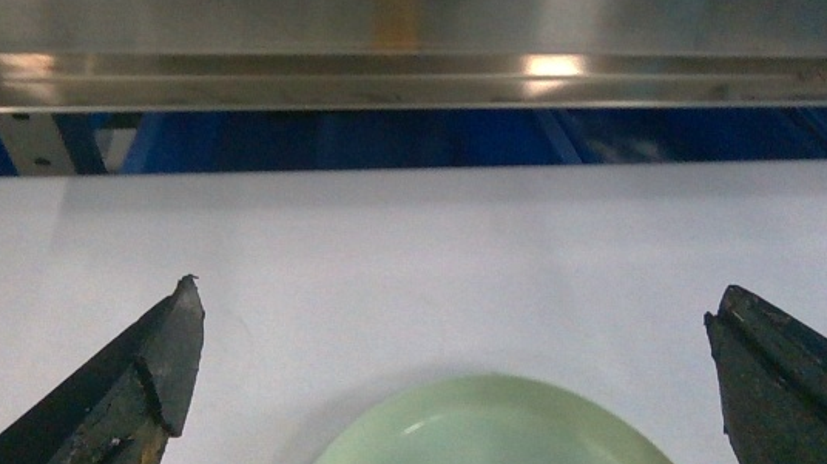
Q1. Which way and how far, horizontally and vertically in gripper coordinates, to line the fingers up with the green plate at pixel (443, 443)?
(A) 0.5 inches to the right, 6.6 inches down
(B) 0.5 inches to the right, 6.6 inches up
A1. (A) 0.5 inches to the right, 6.6 inches down

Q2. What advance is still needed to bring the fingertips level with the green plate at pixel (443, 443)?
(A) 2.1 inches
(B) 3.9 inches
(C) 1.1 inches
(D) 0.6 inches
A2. (B) 3.9 inches

